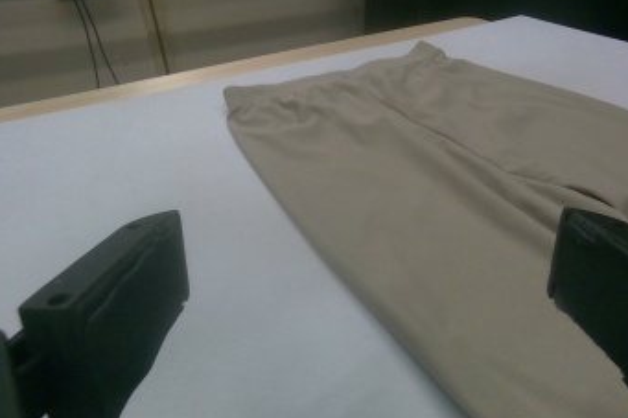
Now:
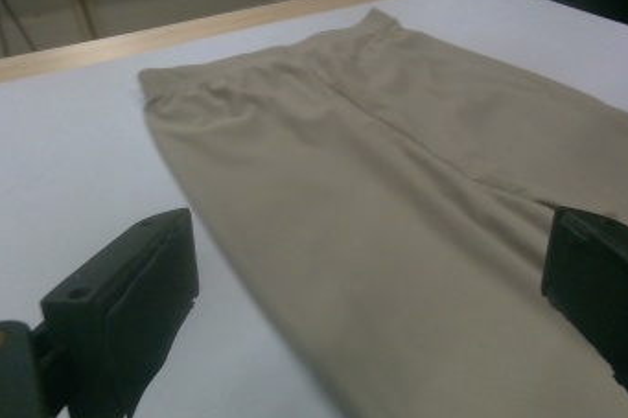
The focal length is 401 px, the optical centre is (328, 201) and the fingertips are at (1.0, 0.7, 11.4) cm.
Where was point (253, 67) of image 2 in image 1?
[316, 86]
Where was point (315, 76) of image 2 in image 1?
[369, 93]
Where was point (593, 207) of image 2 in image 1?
[620, 191]
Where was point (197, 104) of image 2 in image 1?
[270, 113]
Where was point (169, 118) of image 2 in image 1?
[248, 123]
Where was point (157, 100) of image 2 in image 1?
[238, 110]
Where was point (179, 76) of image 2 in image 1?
[256, 92]
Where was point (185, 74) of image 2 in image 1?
[261, 91]
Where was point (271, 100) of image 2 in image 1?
[332, 110]
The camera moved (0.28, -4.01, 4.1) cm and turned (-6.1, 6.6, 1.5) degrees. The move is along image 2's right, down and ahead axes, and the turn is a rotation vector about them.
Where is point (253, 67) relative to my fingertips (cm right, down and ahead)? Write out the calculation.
In image 1: (316, 86)
Lens distortion: small
Corrected for the turn = (316, 86) rotated by (6.1, -6.6, -1.5) degrees = (264, 38)
Disparity in y = 38 − 67 = -29 px
Pixels from centre = 38 − 201 = -163 px
Depth = (focal length × move down − pixels from centre × move ahead) / disparity = (401 × (-4.01) − (-163) × 4.1) / (-29) = (-1608.01 − (-668.3)) / (-29) = -939.71 / (-29) = 32.4 cm
Right of the camera = (x − centre x) × depth / focal length = (253 − 328) × 32.4 / 401 = -6.1 cm
Down from the camera = (y − centre y) × depth / focal length = (67 − 201) × 32.4 / 401 = -10.8 cm
Offset = (right, down, depth) − fingertips = (-6.1, -10.8, 32.4) − (1.0, 0.7, 11.4) = (-7.1, -11.5, 21.0) cm
Between the fingers? no
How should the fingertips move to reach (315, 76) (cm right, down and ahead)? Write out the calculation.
In image 1: (369, 93)
Lens distortion: small
Corrected for the turn = (369, 93) rotated by (6.1, -6.6, -1.5) degrees = (320, 46)
Disparity in y = 46 − 76 = -30 px
Pixels from centre = 46 − 201 = -155 px
Depth = (focal length × move down − pixels from centre × move ahead) / disparity = (401 × (-4.01) − (-155) × 4.1) / (-30) = (-1608.01 − (-635.5)) / (-30) = -972.51 / (-30) = 32.4 cm
Right of the camera = (x − centre x) × depth / focal length = (315 − 328) × 32.4 / 401 = -1.1 cm
Down from the camera = (y − centre y) × depth / focal length = (76 − 201) × 32.4 / 401 = -10.1 cm
Offset = (right, down, depth) − fingertips = (-1.1, -10.1, 32.4) − (1.0, 0.7, 11.4) = (-2.1, -10.8, 21.0) cm
Between the fingers? no
